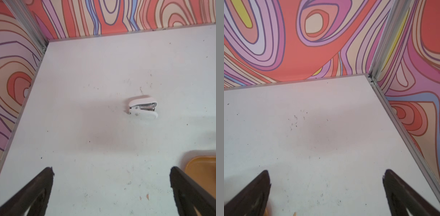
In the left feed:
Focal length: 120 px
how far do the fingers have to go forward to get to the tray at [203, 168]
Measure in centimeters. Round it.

8 centimeters

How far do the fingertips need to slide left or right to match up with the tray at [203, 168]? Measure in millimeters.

160 millimeters right

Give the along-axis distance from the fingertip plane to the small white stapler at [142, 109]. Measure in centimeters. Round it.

16 centimeters

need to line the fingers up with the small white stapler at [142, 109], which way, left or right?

right

